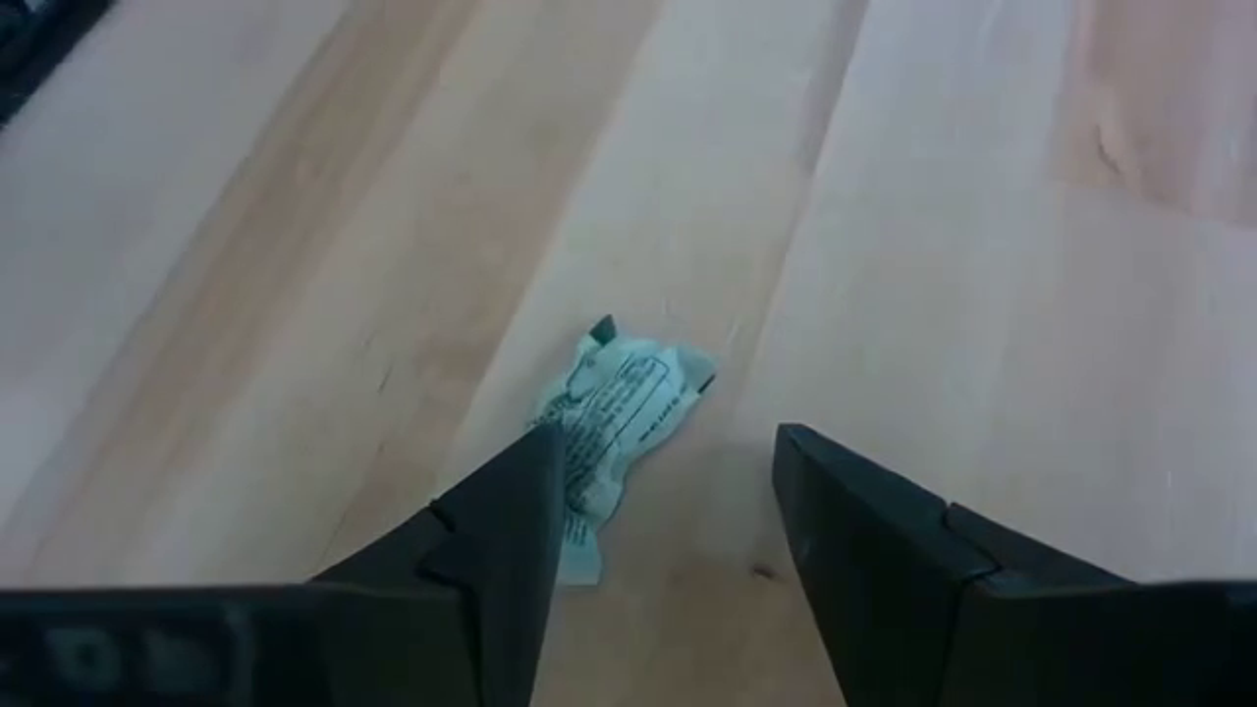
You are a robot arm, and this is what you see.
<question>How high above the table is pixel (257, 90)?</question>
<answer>Roughly 0.0 inches</answer>
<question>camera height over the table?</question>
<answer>Roughly 4.3 inches</answer>
